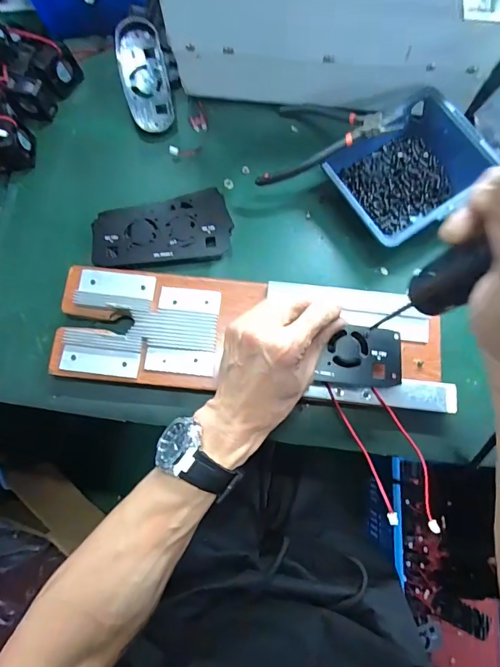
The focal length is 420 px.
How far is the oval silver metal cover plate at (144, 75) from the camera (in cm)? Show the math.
Edge pixels: (131, 15), (156, 134)
Real size ≈ 13.8 cm
Apparent size = √((156 − 131)² + (134 − 15)²) = 122 px
Distance from the camera = focal length × real size / apparent size = 420 × 13.8 / 122 = 47.5 cm
